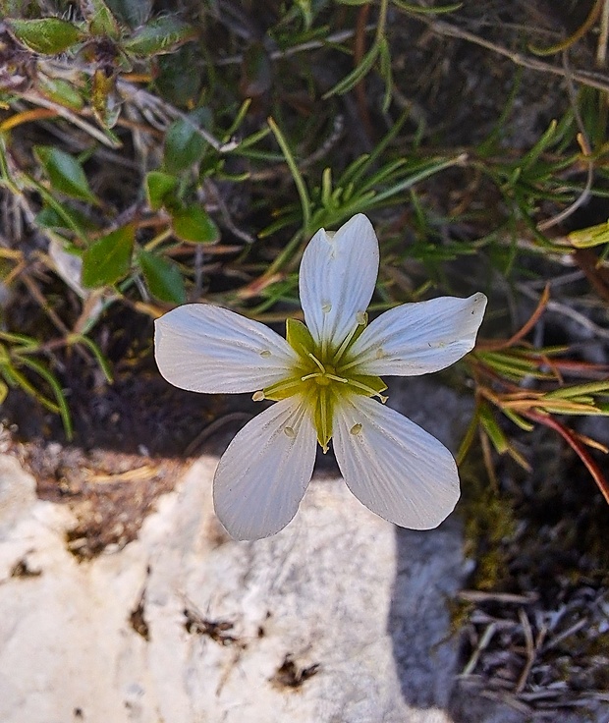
Prompt: depth from camera for the narrow green leaf seen at (x=45, y=34)
Round it.
Response: 0.07 meters

Prompt: Before the grasp: does the white flower seen at (x=323, y=391) fit within a 0.04 meters grip aperture? (Y/N)
Response: Y

